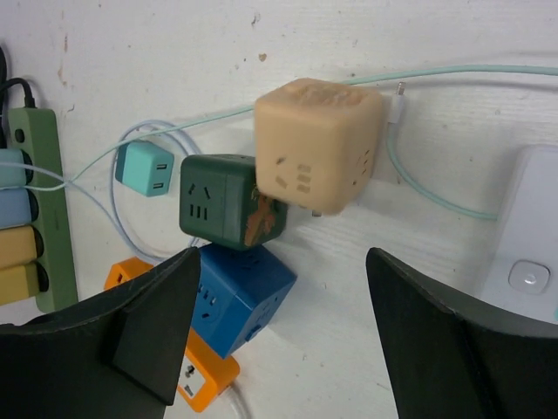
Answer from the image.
**Question:** Looking at the front of a transparency of this image, is the green power strip on the left or right of the light blue plug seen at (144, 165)?
**Answer:** left

**Question:** If the tan charger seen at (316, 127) gets picked up only if it is not closer to the camera than the light blue plug, does the tan charger get picked up?
**Answer:** no

**Question:** If every pixel's x is replaced by image width minus x, does the light blue plug then sit to the right or left of the green power strip?
**Answer:** left

**Question:** For which would a laser rangefinder at the camera measure a shorter light flight time: the tan charger or the green power strip?
**Answer:** the tan charger

